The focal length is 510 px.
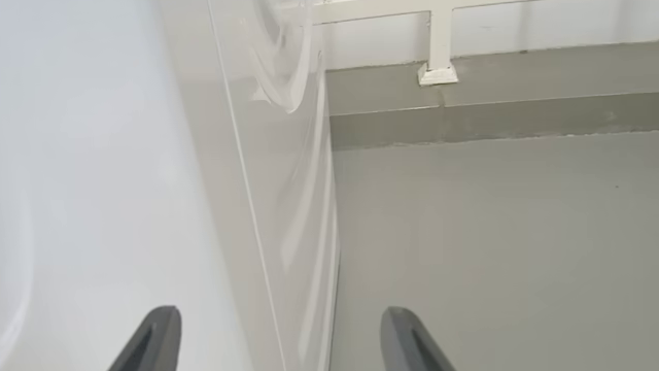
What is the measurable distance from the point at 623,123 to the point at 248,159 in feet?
2.762

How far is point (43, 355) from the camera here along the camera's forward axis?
223 mm

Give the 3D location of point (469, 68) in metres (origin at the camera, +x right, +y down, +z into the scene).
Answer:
(0.249, -0.207, 0.980)

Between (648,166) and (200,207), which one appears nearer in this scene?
(200,207)

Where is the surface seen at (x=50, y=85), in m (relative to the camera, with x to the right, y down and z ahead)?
(-0.084, -0.031, 0.147)

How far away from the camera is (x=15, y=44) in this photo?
0.141 metres

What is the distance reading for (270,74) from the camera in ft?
0.879

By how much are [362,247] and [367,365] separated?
0.203m

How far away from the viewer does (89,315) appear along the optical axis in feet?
0.666

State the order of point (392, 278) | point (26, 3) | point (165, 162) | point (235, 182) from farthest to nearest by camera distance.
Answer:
point (392, 278)
point (235, 182)
point (165, 162)
point (26, 3)

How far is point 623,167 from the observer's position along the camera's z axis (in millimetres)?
812

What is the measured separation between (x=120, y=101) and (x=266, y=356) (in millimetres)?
144

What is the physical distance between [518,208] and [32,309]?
2.218 feet

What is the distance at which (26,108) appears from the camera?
0.152m

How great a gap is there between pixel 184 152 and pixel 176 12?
0.132 feet

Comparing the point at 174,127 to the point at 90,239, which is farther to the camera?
the point at 90,239

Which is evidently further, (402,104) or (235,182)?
(402,104)

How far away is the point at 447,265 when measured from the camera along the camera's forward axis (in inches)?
26.34

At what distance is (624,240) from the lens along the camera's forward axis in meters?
0.680

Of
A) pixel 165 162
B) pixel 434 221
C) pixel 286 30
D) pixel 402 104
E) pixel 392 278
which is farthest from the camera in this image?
pixel 402 104

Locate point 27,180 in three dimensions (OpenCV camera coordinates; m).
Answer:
(-0.106, -0.002, 0.167)

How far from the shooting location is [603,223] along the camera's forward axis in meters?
0.711

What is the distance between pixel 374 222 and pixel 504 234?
0.175 metres
